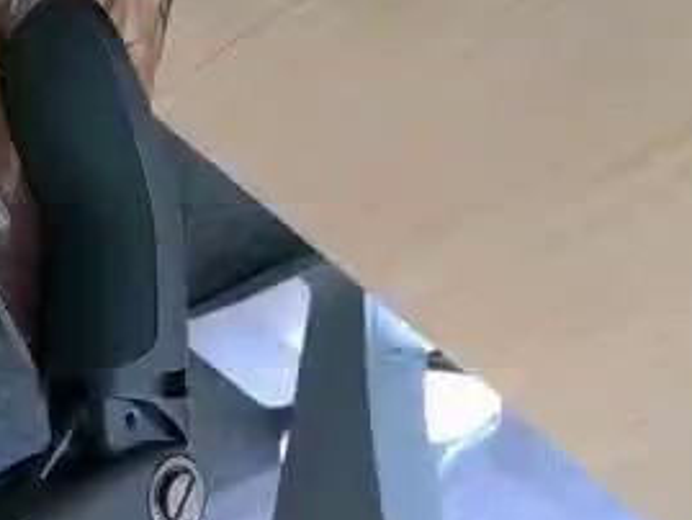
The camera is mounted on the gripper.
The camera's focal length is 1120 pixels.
the spot at pixel <322, 9> depth:
23.3 centimetres
farther from camera (the spot at pixel <603, 348> vs the spot at pixel <309, 181>):
the spot at pixel <603, 348>
the spot at pixel <410, 24> distance from viewpoint:
24.2 centimetres
sensor-to-spot at pixel <299, 279> distance:
154.2 centimetres
measured depth of the spot at pixel <448, 14>:
24.2 centimetres
viewer distance to the spot at pixel <523, 500>:
240.4 centimetres
